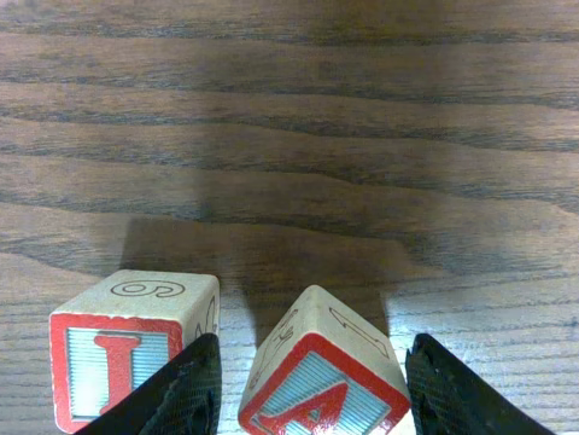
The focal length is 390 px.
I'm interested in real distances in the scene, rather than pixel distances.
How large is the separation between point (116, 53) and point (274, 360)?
0.088 m

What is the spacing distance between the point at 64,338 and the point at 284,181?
63 mm

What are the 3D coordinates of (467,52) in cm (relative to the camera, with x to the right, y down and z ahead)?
(4.6, -4.3, 9.8)

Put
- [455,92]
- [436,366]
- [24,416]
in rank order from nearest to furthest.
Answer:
[436,366]
[455,92]
[24,416]

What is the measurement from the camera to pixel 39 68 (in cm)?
10.7

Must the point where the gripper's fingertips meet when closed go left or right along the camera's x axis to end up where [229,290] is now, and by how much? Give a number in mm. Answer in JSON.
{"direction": "left", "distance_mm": 21}

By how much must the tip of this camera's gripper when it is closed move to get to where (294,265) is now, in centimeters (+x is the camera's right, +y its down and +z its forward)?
(-0.3, -2.0, 1.6)

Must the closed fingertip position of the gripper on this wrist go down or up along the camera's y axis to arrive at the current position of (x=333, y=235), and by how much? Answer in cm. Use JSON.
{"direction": "up", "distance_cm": 2.9}

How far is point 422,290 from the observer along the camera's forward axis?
4.32 inches

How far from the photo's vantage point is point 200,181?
0.109 m

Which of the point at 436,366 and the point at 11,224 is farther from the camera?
the point at 11,224

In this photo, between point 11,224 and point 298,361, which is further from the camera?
point 11,224

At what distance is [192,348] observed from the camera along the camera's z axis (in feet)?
0.277

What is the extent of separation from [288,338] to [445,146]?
0.064m

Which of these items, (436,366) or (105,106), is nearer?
(436,366)

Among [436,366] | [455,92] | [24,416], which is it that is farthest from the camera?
[24,416]

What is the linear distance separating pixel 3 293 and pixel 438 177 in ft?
0.427

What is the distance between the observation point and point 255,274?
11.3 cm

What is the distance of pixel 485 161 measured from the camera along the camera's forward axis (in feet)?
0.336

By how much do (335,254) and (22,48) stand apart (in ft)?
0.329

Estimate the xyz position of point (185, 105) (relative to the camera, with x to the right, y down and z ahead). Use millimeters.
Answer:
(-28, -30, 106)

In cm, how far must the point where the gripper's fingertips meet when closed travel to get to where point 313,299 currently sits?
1.5

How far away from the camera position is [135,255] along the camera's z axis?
114 millimetres

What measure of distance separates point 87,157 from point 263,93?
0.052 meters

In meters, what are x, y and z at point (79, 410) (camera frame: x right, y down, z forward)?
(-0.047, 0.043, 0.089)

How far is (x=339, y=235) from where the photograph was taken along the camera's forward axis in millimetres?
109

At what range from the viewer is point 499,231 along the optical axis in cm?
10.5
